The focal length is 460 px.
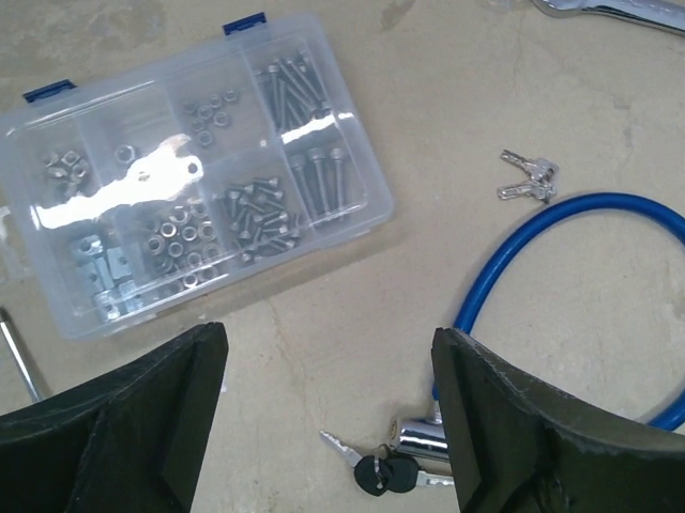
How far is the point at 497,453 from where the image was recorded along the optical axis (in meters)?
0.085

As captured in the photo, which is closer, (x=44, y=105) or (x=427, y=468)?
(x=44, y=105)

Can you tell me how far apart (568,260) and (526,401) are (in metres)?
0.264

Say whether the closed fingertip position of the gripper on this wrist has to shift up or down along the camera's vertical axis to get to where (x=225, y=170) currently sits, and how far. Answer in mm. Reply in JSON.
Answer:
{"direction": "up", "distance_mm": 76}

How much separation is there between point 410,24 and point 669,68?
0.195m

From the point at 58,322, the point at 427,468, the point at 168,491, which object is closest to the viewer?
the point at 168,491

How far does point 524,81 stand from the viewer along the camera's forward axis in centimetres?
32.3

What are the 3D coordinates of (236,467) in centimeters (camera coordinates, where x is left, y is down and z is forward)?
(6.8, 13.5, 29.2)

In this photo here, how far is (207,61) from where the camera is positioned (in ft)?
0.880

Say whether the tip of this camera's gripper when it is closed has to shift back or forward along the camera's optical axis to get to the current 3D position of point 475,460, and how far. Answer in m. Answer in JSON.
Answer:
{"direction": "back", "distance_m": 0.050}

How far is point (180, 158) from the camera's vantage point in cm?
26.9

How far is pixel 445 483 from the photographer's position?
29.6 cm

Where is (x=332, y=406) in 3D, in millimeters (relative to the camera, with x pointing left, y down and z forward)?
(6, 98, 299)

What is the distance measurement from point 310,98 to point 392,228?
0.321 ft

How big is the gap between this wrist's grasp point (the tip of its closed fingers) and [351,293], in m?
0.157

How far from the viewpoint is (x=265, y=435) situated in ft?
0.967

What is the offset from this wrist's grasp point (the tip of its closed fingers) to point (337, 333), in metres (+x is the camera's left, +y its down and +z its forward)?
(-0.002, 0.025, 0.154)

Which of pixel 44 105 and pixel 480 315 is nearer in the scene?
pixel 44 105

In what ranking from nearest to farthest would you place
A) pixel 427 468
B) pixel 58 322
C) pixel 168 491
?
1. pixel 168 491
2. pixel 58 322
3. pixel 427 468

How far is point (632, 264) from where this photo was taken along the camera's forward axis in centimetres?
31.8

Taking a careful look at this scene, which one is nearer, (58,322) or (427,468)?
(58,322)

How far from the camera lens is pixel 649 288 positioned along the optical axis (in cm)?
31.8

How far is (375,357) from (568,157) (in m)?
0.196

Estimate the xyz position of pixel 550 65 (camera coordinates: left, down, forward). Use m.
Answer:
(-0.149, -0.137, 0.325)

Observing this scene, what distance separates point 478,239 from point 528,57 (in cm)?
13.7

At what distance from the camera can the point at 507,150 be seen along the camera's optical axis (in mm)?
318

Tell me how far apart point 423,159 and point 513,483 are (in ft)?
0.856
